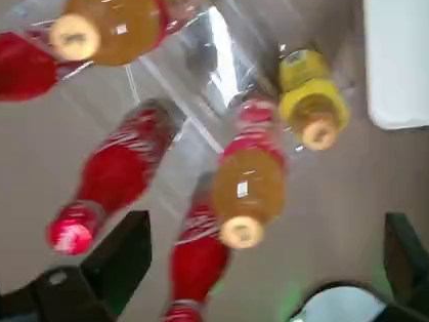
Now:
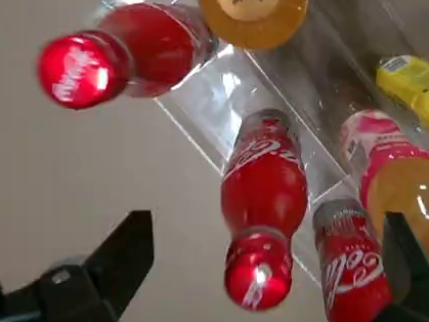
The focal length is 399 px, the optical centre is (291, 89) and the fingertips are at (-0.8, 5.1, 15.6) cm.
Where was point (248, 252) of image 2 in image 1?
[66, 217]
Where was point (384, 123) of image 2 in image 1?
[260, 113]
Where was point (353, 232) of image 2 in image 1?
[205, 200]
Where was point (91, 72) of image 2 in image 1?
out of view
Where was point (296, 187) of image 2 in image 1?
[129, 171]
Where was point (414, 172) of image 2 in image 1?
[246, 162]
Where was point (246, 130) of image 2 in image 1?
[128, 116]
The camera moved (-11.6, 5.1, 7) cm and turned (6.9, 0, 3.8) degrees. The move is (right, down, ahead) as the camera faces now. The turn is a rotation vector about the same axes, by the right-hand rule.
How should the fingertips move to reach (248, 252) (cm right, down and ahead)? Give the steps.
In image 1: (66, 217)
Lens distortion: small
With the camera's turn undone = (66, 217) rotated by (-6.9, 0, -3.8) degrees = (66, 288)
Disparity in x = 66 - 248 = -182 px
Pixels from centre = 66 - 291 = -225 px
Depth = (focal length * move right - pixels from centre * move ahead) / disparity = (399 * (-11.6) - (-225) * 7) / (-182) = (-4628.4 - (-1575)) / (-182) = -3053.4 / (-182) = 16.8 cm
Right of the camera = (x - centre x) * depth / focal length = (248 - 291) * 16.8 / 399 = -1.8 cm
Down from the camera = (y - centre y) * depth / focal length = (252 - 89) * 16.8 / 399 = 6.9 cm
From the fingertips = (right, down, depth) - fingertips = (-1.8, 6.9, 16.8) - (-0.8, 5.1, 15.6) = (-1.0, 1.8, 1.2) cm
Would closing now pinch that exact spot? no
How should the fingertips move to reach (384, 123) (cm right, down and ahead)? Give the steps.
In image 1: (260, 113)
Lens distortion: small
With the camera's turn undone = (260, 113) rotated by (-6.9, 0, -3.8) degrees = (263, 164)
Disparity in x = 263 - 384 = -121 px
Pixels from centre = 263 - 291 = -28 px
Depth = (focal length * move right - pixels from centre * move ahead) / disparity = (399 * (-11.6) - (-28) * 7) / (-121) = (-4628.4 - (-196)) / (-121) = -4432.4 / (-121) = 36.6 cm
Right of the camera = (x - centre x) * depth / focal length = (384 - 291) * 36.6 / 399 = 8.5 cm
Down from the camera = (y - centre y) * depth / focal length = (123 - 89) * 36.6 / 399 = 3.1 cm
From the fingertips = (right, down, depth) - fingertips = (8.5, 3.1, 36.6) - (-0.8, 5.1, 15.6) = (9.3, -2.0, 21.0) cm
Would closing now pinch that exact spot? no
